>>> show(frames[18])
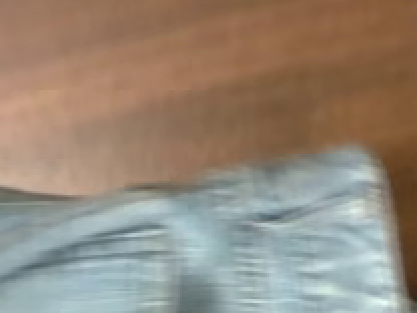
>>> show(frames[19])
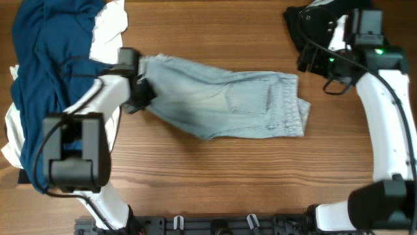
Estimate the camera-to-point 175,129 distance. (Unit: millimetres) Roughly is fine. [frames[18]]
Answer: 321 mm
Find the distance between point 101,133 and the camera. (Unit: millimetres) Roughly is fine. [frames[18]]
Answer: 334 mm
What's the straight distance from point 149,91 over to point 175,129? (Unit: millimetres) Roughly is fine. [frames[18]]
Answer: 23 mm
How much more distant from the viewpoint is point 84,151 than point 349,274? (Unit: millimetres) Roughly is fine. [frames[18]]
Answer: 85 mm
